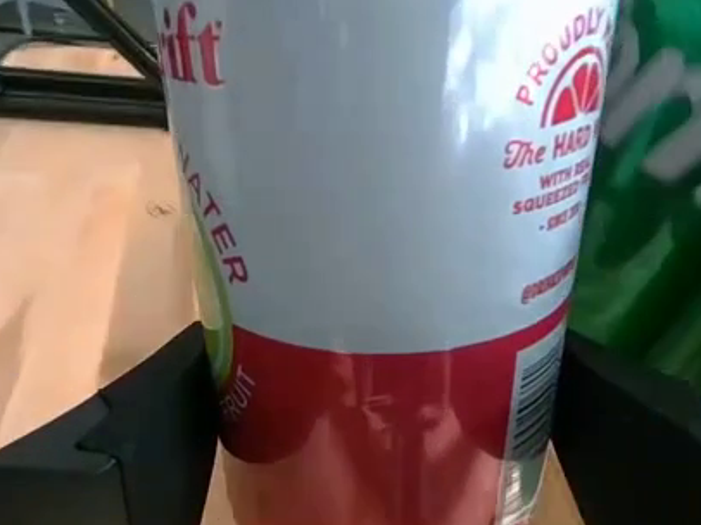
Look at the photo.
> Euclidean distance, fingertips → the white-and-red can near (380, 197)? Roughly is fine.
Roughly 0.05m.
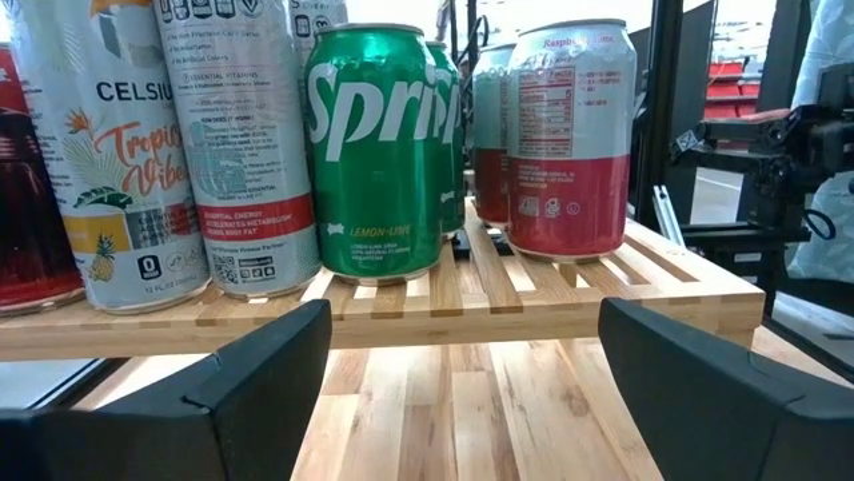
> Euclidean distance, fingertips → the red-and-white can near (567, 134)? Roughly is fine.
Roughly 0.14m.
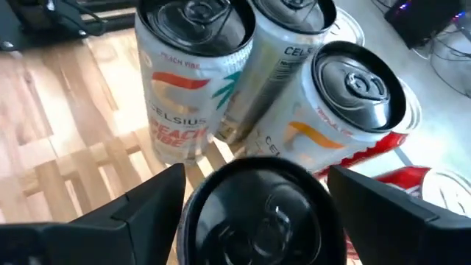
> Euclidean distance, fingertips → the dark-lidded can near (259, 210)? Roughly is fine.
Roughly 0.03m.
